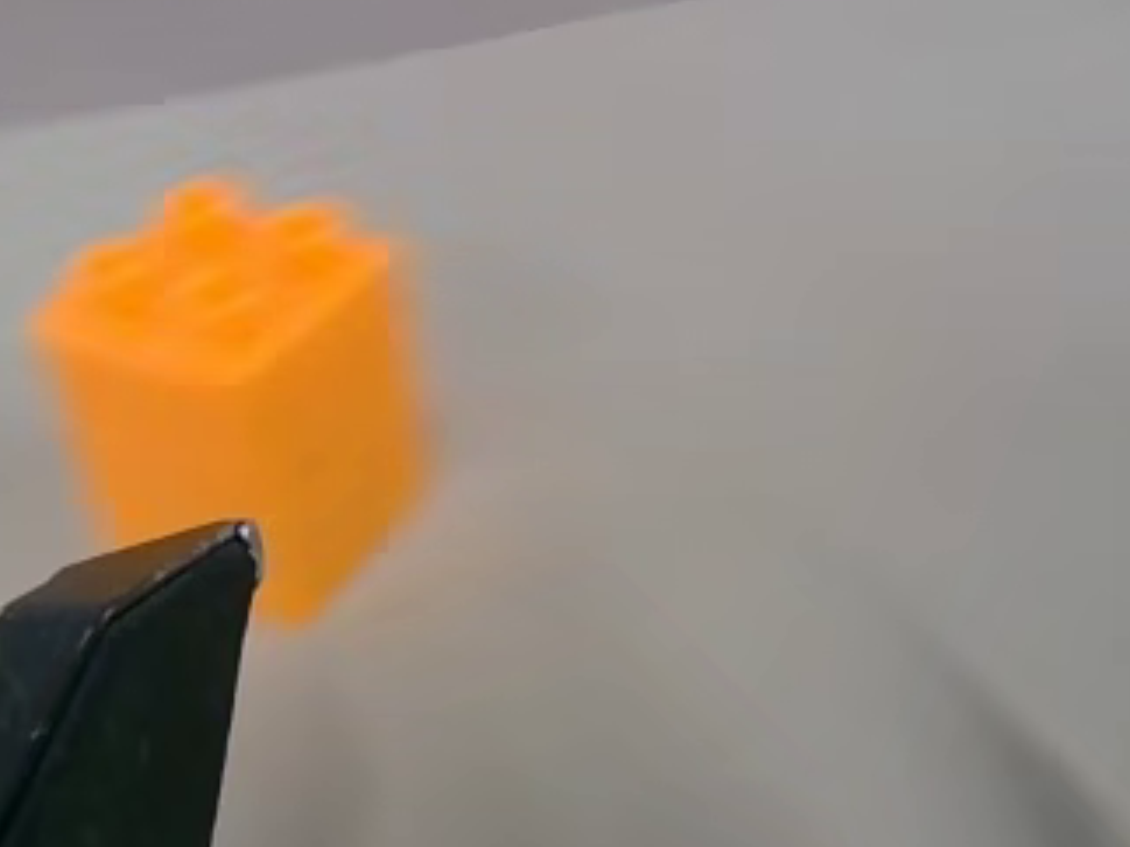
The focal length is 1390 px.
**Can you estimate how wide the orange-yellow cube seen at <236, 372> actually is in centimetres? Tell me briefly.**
Approximately 5.2 centimetres.

